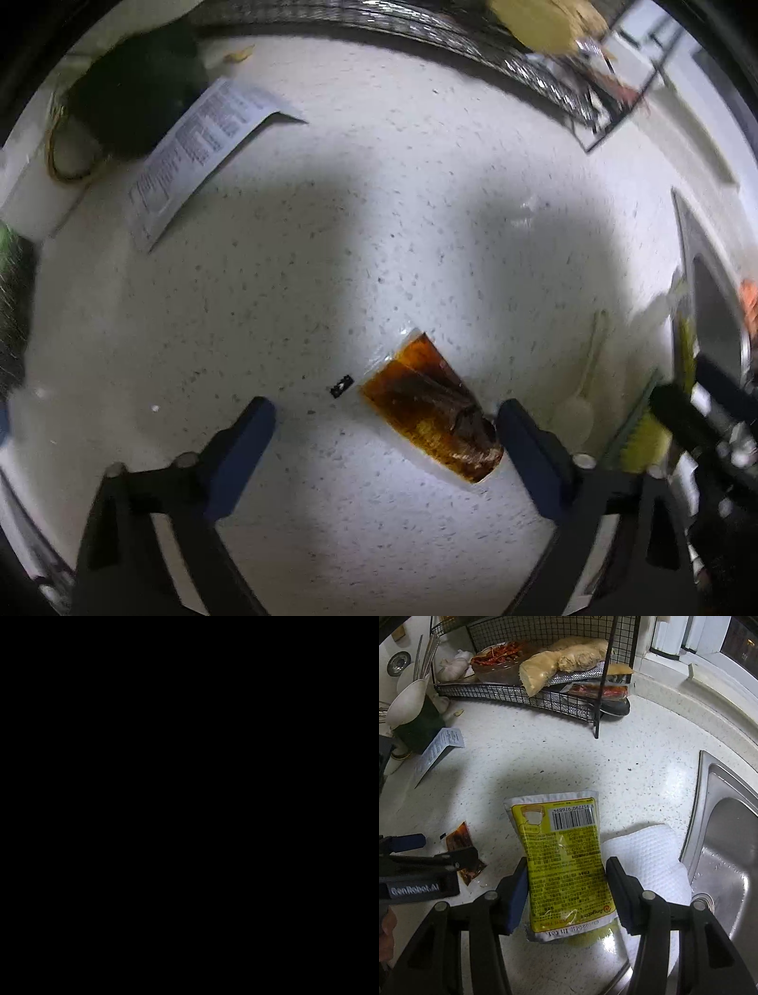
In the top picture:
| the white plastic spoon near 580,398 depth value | 11.1cm |
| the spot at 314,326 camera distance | 10.1cm |
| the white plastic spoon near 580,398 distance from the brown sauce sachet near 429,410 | 8.1cm |
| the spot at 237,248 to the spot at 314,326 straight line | 4.4cm |
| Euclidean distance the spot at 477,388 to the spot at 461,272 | 4.6cm |
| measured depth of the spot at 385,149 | 11.2cm |
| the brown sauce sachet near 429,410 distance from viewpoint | 9.6cm |
